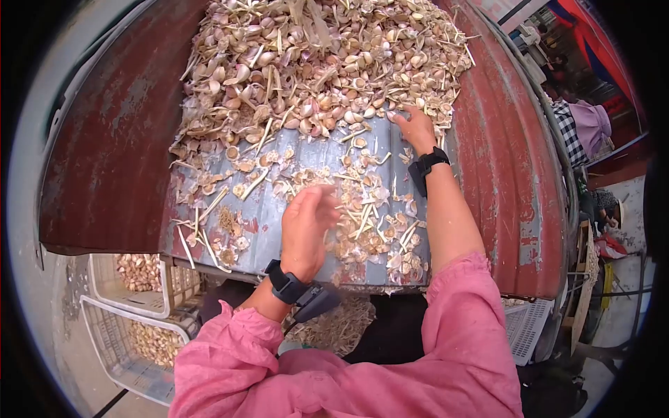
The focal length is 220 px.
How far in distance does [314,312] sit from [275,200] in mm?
194

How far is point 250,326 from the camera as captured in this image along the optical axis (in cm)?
22.0

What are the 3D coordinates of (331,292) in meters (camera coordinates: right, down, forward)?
(-0.004, 0.109, 0.263)

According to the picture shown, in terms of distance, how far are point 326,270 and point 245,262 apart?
0.439ft

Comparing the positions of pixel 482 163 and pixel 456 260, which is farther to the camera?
pixel 482 163

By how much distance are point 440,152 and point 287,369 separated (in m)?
0.48

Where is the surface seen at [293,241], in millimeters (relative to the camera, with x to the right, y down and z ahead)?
(-48, 39, 248)

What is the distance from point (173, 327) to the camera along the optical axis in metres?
0.37

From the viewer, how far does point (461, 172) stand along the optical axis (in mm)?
409

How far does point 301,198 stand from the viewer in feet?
0.91

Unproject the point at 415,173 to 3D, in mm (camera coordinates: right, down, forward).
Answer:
(156, -69, 389)

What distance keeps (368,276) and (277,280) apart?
178 mm

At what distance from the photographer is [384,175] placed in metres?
0.41

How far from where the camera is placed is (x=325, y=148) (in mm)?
402

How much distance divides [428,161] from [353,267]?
222 mm

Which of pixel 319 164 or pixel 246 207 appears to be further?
pixel 319 164

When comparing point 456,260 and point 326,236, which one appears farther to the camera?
point 326,236

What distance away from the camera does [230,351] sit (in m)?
0.20

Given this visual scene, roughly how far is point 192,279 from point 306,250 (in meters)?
0.57

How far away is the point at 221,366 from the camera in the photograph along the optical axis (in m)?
0.20

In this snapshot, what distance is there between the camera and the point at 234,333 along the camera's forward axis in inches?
8.61
